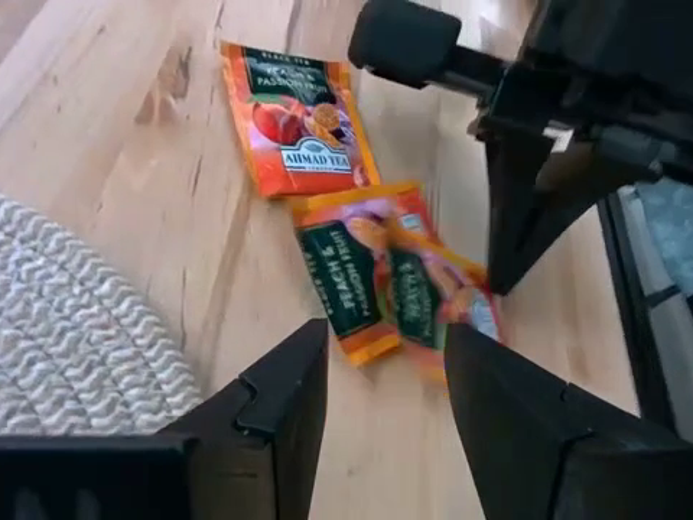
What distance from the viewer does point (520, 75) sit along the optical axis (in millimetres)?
183

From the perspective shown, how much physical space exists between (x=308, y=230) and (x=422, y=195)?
7.3 cm

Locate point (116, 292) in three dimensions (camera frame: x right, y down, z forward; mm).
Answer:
(-69, 10, 141)

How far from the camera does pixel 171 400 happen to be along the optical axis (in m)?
0.14

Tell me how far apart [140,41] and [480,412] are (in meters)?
0.19

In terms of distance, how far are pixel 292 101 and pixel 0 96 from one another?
10.6cm

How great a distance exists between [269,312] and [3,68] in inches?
4.77

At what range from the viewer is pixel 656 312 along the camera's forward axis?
1979 mm

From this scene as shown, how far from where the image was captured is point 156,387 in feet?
0.45

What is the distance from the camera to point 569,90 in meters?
0.18

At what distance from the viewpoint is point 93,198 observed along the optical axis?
0.506 ft

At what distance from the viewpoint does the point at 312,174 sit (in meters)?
0.20

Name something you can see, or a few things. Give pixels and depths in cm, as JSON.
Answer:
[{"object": "sachets", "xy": [365, 275], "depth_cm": 18.4}]

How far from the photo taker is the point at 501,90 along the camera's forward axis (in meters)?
0.18

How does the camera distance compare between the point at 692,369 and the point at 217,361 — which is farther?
the point at 692,369

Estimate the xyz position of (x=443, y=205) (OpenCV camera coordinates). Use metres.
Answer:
(0.049, -0.027, 0.236)

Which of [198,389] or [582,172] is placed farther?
[582,172]

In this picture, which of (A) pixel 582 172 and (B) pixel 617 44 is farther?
(A) pixel 582 172
